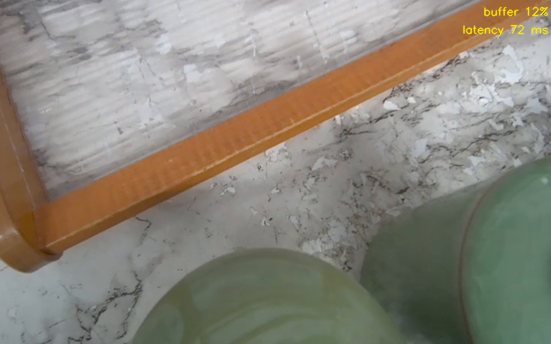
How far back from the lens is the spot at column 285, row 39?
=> 7.8 inches
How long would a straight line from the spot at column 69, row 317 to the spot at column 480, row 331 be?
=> 6.3 inches
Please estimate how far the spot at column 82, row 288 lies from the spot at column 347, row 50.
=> 7.3 inches
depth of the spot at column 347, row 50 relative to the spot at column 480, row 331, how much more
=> 4.5 inches
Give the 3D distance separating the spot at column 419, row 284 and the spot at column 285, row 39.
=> 5.7 inches
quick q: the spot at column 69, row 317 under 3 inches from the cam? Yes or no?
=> no
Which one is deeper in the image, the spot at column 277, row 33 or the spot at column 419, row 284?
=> the spot at column 277, row 33
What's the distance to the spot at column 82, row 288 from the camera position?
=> 6.0 inches
